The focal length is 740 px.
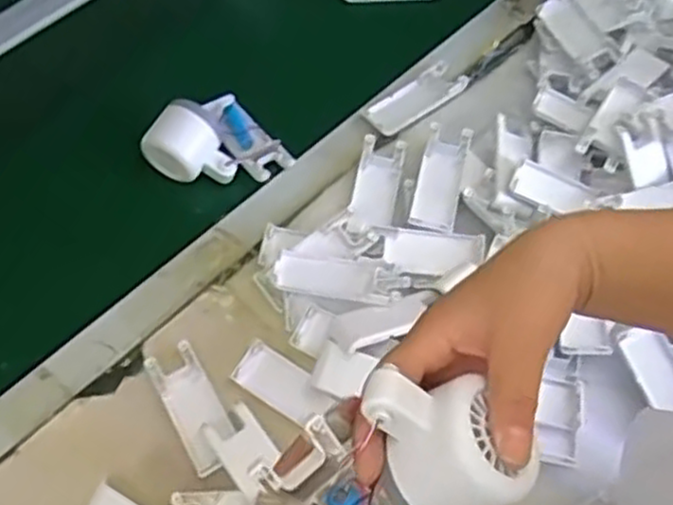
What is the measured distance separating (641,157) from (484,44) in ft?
0.693

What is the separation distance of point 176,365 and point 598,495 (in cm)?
34.0

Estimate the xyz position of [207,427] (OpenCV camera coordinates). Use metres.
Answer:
(-0.099, 0.135, 0.574)

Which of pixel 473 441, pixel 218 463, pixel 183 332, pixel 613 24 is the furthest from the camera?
pixel 613 24

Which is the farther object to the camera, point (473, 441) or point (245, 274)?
point (245, 274)

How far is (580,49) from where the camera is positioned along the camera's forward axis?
0.708 m

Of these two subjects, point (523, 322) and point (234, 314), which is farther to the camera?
point (234, 314)

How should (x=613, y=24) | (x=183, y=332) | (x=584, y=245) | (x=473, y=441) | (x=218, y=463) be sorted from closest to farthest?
(x=473, y=441), (x=584, y=245), (x=218, y=463), (x=183, y=332), (x=613, y=24)

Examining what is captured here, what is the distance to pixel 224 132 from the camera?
27.13 inches

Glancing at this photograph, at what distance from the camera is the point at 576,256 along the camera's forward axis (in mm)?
352

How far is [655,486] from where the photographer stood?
36.3 centimetres

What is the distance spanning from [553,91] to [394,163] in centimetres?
16.6

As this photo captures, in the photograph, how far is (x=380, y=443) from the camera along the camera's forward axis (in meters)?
0.329

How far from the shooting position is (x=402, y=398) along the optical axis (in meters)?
0.322

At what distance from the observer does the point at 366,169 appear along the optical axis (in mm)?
676

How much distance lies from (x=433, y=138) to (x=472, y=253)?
11.6 centimetres

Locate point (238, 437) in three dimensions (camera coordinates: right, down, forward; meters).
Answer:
(-0.075, 0.140, 0.565)

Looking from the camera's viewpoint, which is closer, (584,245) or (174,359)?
(584,245)

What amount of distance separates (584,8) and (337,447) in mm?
578

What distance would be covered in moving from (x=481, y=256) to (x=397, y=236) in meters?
0.072

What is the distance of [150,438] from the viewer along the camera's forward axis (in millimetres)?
578

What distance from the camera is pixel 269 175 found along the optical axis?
677 mm

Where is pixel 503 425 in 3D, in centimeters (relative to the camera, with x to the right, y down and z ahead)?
(7.1, 7.3, 31.7)
